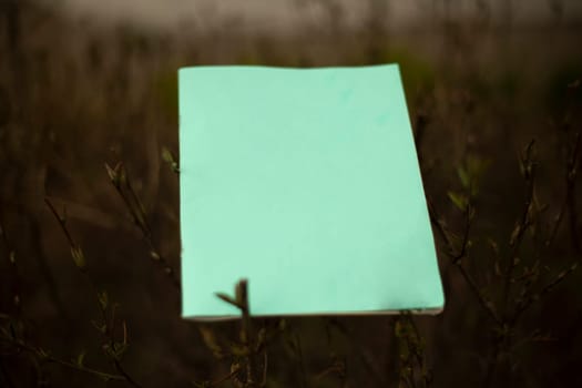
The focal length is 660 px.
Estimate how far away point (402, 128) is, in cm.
43.4
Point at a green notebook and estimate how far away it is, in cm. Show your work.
Pixel: (303, 193)
Opposite edges: (181, 69), (416, 310)
Span in the image = √((416 - 181)² + (310 - 69)²) = 337 px
Actual span ≈ 20.5 cm
Depth = focal length × actual span / span in the image = 660 × 20.5 / 337 = 40.1 cm
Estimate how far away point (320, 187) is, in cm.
40.7
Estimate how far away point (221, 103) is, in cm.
43.5
